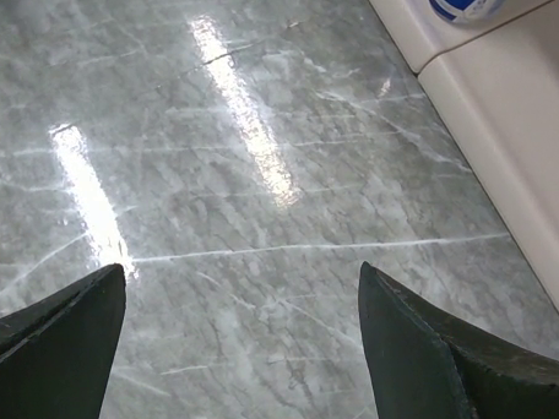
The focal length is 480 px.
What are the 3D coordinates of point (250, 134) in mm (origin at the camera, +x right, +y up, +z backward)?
(-21, 54, -348)

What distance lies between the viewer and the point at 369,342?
13.4cm

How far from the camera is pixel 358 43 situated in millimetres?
363

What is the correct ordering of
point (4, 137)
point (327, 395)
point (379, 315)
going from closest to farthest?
point (379, 315) → point (327, 395) → point (4, 137)

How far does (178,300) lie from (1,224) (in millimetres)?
139

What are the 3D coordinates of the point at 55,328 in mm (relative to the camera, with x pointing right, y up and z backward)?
(-46, -25, -97)

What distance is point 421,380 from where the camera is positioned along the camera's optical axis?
91mm

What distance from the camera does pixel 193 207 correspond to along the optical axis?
0.337 metres

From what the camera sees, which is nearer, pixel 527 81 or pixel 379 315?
pixel 379 315

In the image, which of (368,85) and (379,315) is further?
(368,85)

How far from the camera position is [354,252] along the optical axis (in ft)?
1.095

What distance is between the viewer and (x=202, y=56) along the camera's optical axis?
359mm

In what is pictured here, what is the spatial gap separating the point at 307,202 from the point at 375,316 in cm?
21.7

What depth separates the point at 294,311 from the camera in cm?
32.6

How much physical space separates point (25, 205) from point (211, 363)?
0.571 feet

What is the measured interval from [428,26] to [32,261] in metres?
0.320

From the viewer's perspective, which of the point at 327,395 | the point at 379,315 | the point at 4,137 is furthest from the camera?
the point at 4,137

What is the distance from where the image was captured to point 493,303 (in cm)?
33.0

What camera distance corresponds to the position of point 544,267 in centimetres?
31.7

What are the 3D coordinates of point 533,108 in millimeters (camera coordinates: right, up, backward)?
(170, 67, -329)

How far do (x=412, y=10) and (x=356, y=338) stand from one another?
0.229 m

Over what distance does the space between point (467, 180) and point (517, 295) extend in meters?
0.085

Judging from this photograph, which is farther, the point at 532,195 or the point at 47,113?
the point at 47,113
